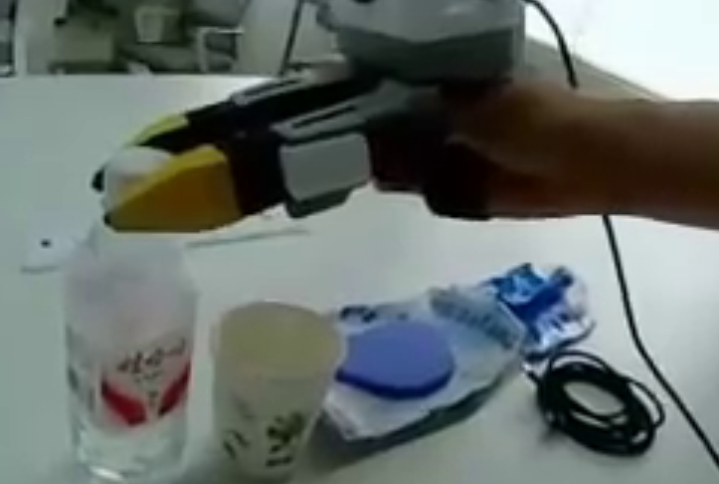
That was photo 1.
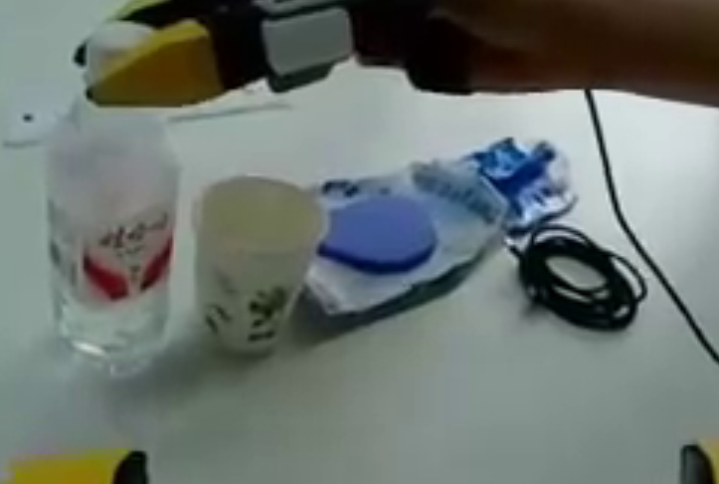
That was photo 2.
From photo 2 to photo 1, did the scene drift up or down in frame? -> down
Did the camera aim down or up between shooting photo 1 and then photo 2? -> down
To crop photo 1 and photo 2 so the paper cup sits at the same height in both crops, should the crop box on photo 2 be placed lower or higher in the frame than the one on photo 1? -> higher
